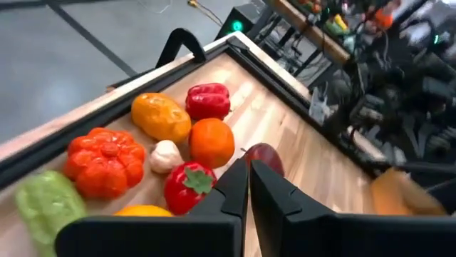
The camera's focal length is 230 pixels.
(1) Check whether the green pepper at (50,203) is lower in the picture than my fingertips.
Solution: Yes.
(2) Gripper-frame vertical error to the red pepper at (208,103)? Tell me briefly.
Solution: It's 3.4 cm down.
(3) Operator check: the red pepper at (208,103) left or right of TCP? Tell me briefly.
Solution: left
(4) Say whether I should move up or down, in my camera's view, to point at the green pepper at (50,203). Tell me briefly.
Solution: In the picture, down.
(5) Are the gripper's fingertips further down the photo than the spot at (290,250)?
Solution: No.
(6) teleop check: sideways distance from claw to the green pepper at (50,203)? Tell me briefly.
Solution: 16.8 cm to the left, approximately.
